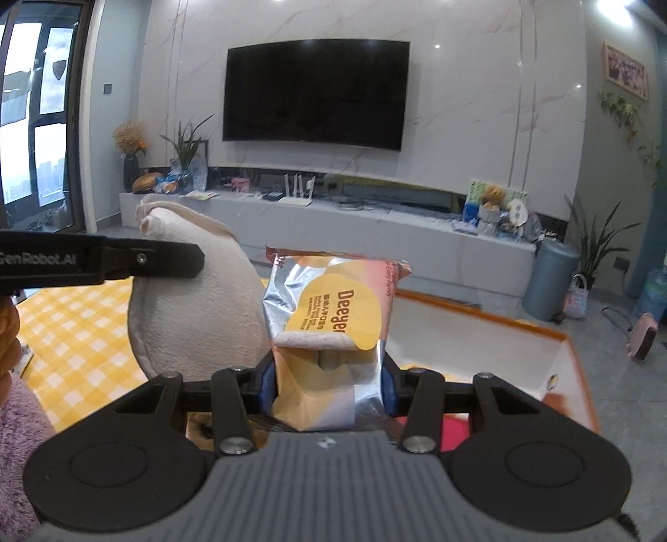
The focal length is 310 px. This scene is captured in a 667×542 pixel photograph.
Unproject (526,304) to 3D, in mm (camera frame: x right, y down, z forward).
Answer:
(1070, 127, 1462)

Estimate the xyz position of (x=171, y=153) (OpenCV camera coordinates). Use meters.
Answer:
(-1.280, -1.034, 2.152)

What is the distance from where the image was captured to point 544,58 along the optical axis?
1155 mm

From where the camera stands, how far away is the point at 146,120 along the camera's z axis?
6.843 ft

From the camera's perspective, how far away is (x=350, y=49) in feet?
4.70

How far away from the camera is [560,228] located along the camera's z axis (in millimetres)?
1555

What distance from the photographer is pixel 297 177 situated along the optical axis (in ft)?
6.28

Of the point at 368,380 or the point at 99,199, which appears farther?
the point at 99,199

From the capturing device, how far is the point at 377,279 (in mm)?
132

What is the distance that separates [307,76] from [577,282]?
6.481ft

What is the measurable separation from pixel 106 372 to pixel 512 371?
59.7 cm

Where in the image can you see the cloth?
(196, 308)

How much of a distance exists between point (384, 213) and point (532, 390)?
4.863 feet

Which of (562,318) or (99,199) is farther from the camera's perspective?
(99,199)

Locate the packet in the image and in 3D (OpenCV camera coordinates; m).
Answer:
(334, 329), at (0.002, 0.018, 0.116)

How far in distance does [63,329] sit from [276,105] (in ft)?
5.74

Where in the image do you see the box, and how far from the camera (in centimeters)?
(480, 337), 40.3 centimeters

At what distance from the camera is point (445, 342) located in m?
0.42

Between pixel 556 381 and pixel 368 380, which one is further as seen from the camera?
pixel 556 381

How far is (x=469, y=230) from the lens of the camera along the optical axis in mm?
1626
